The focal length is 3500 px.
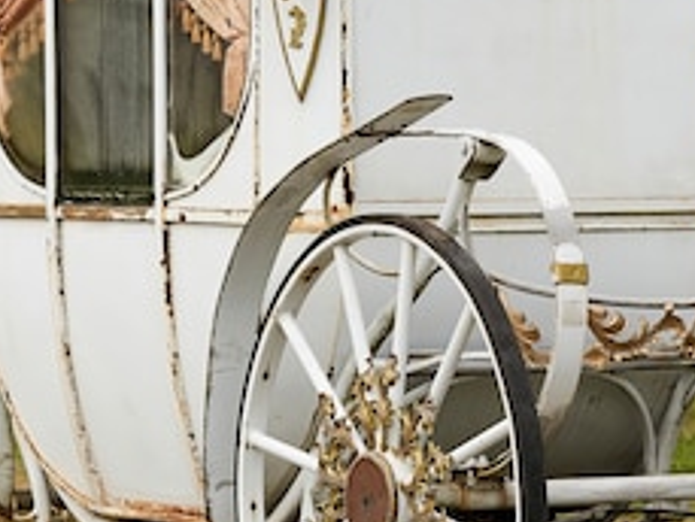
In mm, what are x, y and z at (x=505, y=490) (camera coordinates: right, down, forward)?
(363, 527, 8037)

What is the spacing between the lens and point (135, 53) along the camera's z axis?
9425mm

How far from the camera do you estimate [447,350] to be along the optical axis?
318 inches

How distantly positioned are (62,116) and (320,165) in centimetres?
155

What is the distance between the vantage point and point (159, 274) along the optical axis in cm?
927

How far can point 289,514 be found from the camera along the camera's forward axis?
28.5 ft

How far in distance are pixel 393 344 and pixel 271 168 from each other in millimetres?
817

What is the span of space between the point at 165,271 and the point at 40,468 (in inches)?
41.2

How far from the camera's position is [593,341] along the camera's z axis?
8.48 meters

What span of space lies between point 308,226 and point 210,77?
60 centimetres

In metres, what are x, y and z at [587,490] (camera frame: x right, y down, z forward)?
(0.56, 0.54, 8.15)

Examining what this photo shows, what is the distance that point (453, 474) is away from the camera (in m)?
8.21

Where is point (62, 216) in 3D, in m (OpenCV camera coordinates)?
(-0.79, -0.12, 9.67)

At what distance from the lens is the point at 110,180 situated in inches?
375

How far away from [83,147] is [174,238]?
58 cm

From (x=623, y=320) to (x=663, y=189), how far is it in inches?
25.3

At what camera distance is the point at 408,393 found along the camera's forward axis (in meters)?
8.44

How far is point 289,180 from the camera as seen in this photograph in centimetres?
841
